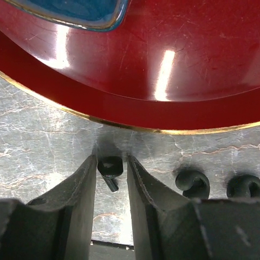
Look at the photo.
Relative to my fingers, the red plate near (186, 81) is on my right.
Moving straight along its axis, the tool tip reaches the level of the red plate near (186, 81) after 2 cm.
